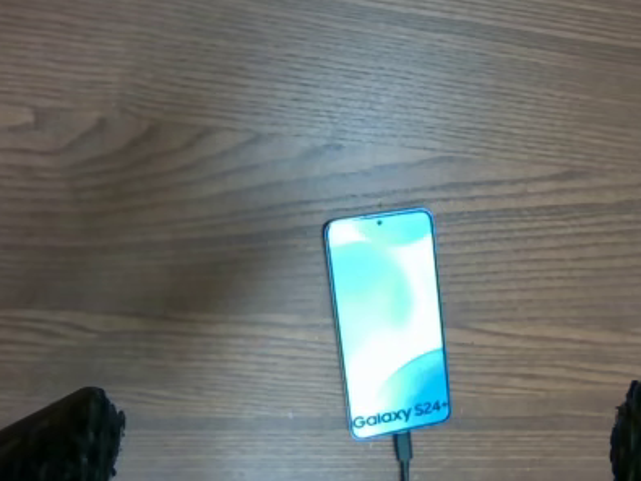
1. What's the remaining forward stroke to the phone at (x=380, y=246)? Round it. Tell me briefly.
About 25 cm along the axis.
